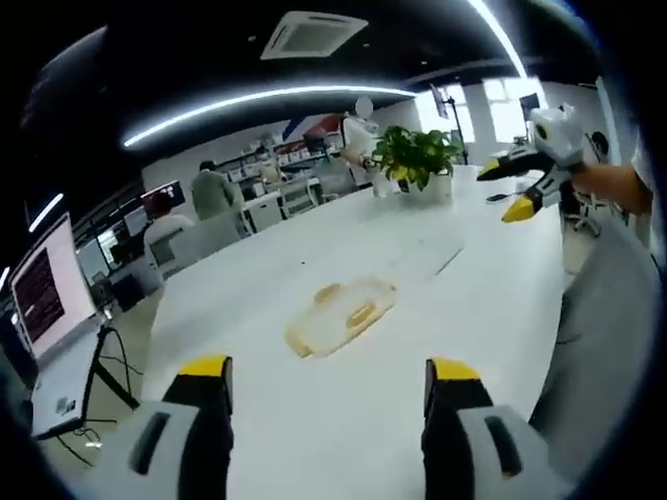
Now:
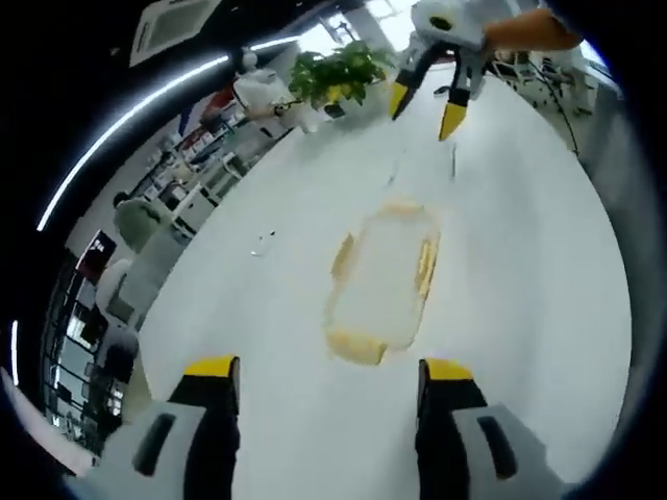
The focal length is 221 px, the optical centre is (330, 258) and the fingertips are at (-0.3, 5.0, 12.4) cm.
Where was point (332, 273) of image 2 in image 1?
[315, 298]
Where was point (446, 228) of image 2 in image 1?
[398, 305]
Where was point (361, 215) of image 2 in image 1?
[356, 273]
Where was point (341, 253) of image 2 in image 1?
[327, 289]
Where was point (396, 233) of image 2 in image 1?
[367, 295]
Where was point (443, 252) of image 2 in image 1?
[384, 318]
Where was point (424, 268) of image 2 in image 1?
[360, 318]
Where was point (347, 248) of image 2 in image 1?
[333, 288]
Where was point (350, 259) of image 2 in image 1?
[333, 297]
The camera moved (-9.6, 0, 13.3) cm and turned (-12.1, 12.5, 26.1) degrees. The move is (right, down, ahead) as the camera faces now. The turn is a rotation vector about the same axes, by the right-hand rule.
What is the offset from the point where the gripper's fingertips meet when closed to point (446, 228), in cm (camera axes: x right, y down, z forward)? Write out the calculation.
Same point in image 1: (398, 305)
Lens distortion: too large to triangulate
Depth ≈ 23.8 cm
Right of the camera ≈ 14.1 cm
Down from the camera ≈ -3.6 cm
From the fingertips = (right, down, depth) - fingertips = (14.1, -3.6, 23.8) - (-0.3, 5.0, 12.4) = (14.4, -8.6, 11.4) cm
Is that point where the fingertips would close? no
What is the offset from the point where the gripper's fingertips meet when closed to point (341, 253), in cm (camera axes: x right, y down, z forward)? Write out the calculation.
Same point in image 1: (327, 289)
Lens distortion: small
Without the rotation = (327, 289) rotated by (12.1, -12.5, -26.1) degrees = (283, 253)
Parallax in x = 283 - 341 = -58 px
Pixels from centre = 283 - 330 = -47 px
Depth = (focal length · move right - pixels from centre · move ahead) / parallax = (221 · (-9.6) - (-47) · 13.3) / (-58) = (-2121.6 - (-625.1)) / (-58) = -1496.5 / (-58) = 25.8 cm
Right of the camera = (x - centre x) · depth / focal length = (341 - 330) · 25.8 / 221 = 1.3 cm
Down from the camera = (y - centre y) · depth / focal length = (253 - 258) · 25.8 / 221 = -0.6 cm
From the fingertips = (right, down, depth) - fingertips = (1.3, -0.6, 25.8) - (-0.3, 5.0, 12.4) = (1.6, -5.6, 13.4) cm
Is that point where the fingertips would close? no
